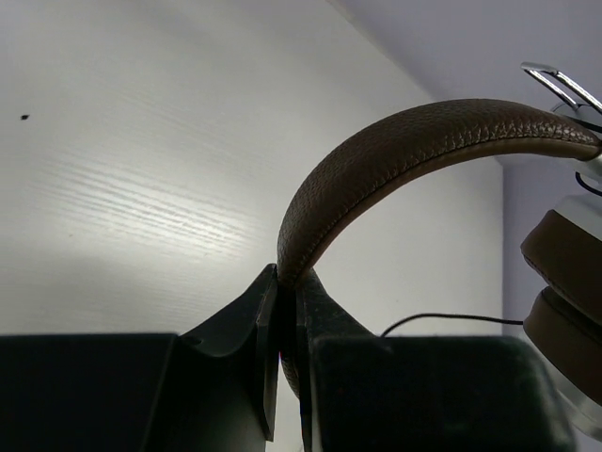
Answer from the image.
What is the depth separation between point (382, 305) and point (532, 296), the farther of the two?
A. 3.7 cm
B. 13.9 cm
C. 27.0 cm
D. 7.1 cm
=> C
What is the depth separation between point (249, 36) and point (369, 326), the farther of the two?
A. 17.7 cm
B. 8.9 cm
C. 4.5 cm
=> B
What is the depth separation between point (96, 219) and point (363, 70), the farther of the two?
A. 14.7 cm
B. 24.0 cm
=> B
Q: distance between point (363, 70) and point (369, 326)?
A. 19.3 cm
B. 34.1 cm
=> B
